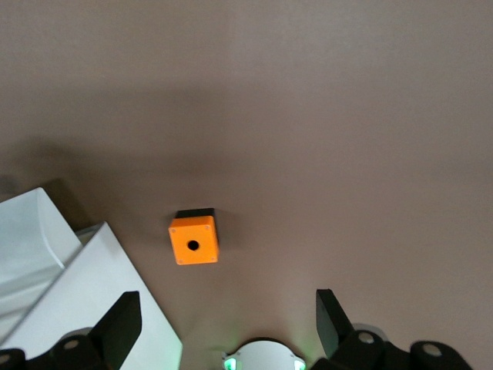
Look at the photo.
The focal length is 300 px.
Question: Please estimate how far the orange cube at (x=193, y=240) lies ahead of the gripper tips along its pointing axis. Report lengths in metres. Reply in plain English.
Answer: The gripper's remaining advance to be level with the orange cube at (x=193, y=240) is 0.361 m.

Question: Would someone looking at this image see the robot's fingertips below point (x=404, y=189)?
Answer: Yes.

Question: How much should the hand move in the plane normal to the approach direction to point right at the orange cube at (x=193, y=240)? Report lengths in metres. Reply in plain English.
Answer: In the tool frame, pointing the fingers straight at the orange cube at (x=193, y=240) calls for a shift of 0.083 m left and 0.078 m down.

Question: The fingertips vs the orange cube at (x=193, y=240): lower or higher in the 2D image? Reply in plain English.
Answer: In the 2D image, the fingertips appear lower than the orange cube at (x=193, y=240).

